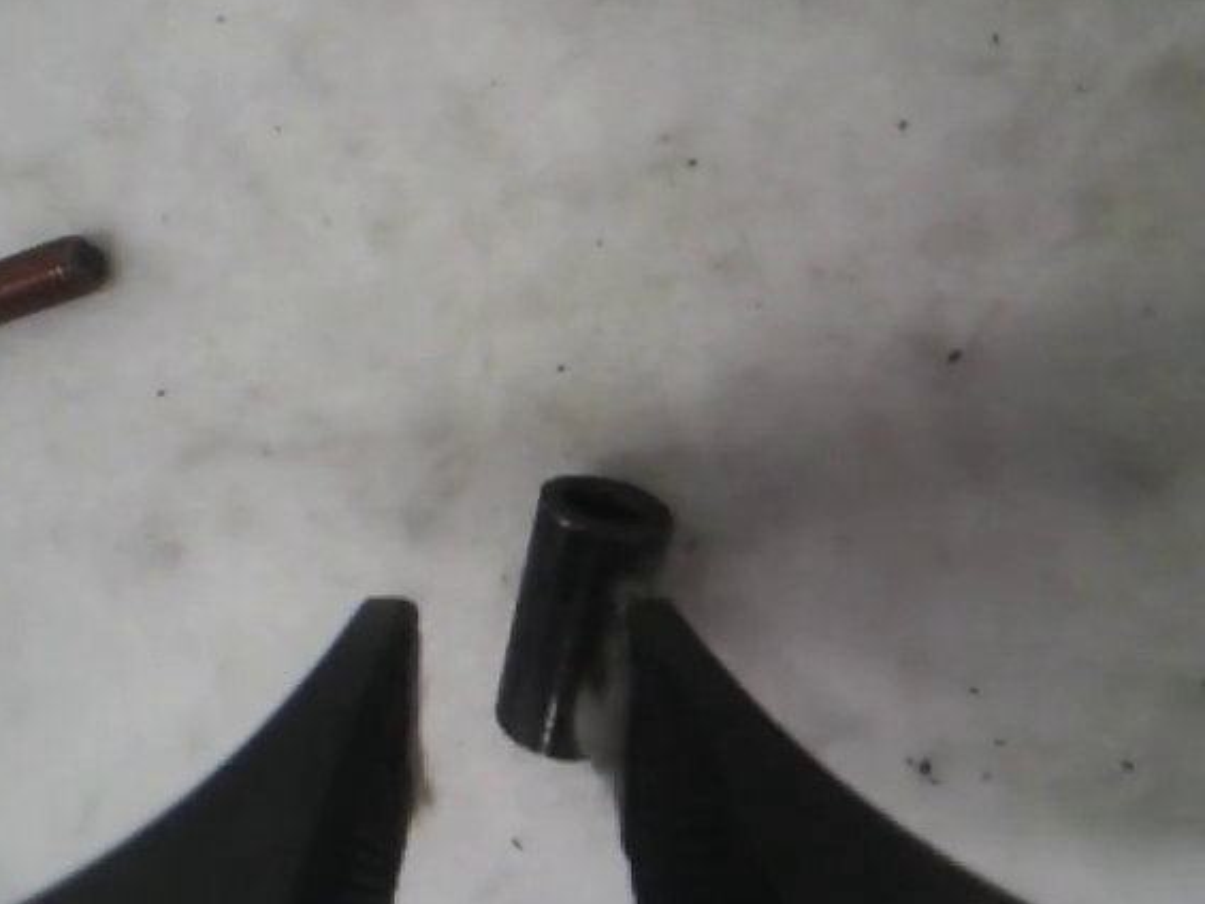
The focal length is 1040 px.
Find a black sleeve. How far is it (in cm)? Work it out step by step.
Pixel: (576, 612)
Edges: (550, 758), (613, 481)
Apparent size = sqrt((613 - 550)^2 + (758 - 481)^2) = 284 px
Actual size ≈ 3.7 cm
Depth = focal length * actual size / apparent size = 1040 * 3.7 / 284 = 13.5 cm
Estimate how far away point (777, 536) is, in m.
0.136
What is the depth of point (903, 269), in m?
0.123
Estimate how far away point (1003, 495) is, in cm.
12.4
